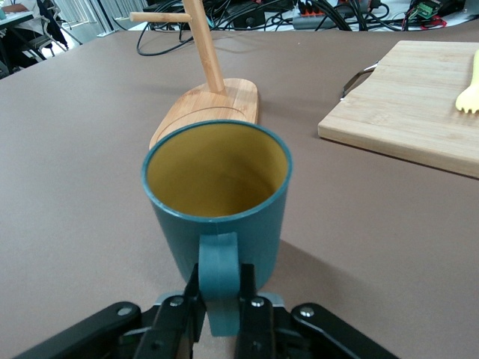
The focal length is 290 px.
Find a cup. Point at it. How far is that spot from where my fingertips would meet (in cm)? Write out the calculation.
Where the fingertips would meet: at (223, 292), depth ≈ 16.4 cm
Cup: at (215, 176), depth ≈ 20.8 cm
Ahead = object depth − fingertip depth = 20.8 − 16.4 = 4.4 cm
Right of the fingertips ≈ -0.9 cm
Down from the fingertips ≈ -6.7 cm
Distance = √(ahead² + right² + down²) = √(4.4² + (-0.9)² + (-6.7)²) = 8.1 cm
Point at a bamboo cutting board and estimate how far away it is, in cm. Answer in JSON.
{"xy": [401, 115], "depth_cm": 29.2}
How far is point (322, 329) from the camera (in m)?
0.100
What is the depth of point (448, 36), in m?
0.437
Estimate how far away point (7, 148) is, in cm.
48.5
